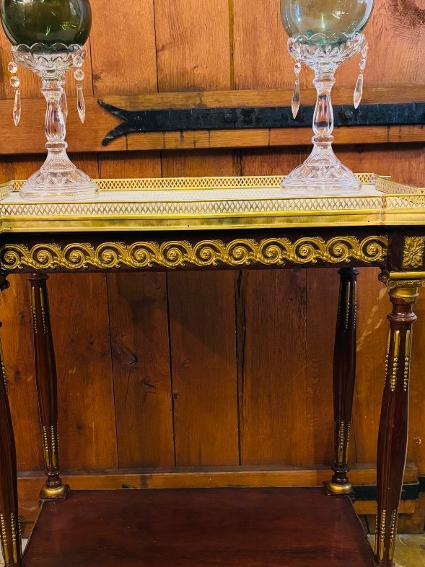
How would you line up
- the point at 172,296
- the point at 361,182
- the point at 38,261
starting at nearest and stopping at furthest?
the point at 38,261
the point at 361,182
the point at 172,296

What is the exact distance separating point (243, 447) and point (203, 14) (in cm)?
105

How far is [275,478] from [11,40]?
3.90 ft

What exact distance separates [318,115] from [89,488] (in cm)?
108

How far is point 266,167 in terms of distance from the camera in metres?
1.48

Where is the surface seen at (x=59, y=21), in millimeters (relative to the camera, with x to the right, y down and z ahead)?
(-268, -457, 1102)

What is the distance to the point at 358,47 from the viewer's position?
1152mm

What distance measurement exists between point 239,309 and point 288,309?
0.40 ft

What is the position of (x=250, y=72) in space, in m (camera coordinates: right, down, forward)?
(0.08, -0.47, 1.44)

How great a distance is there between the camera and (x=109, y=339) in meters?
1.55

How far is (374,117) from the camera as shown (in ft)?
4.72

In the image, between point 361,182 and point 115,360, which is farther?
point 115,360

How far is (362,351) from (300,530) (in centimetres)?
49

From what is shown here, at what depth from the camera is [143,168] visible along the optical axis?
147 centimetres

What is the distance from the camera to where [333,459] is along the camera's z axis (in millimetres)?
1620

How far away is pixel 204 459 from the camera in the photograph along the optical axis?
1619 mm

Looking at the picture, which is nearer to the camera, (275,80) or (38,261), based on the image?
(38,261)

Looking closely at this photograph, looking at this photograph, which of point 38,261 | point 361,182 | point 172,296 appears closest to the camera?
point 38,261

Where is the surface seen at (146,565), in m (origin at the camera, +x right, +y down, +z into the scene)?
(-0.13, 0.57, 1.19)

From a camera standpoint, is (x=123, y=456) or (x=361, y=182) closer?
(x=361, y=182)

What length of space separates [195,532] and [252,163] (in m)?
0.84

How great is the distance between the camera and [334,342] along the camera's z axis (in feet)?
5.03

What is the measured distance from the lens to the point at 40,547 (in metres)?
1.25
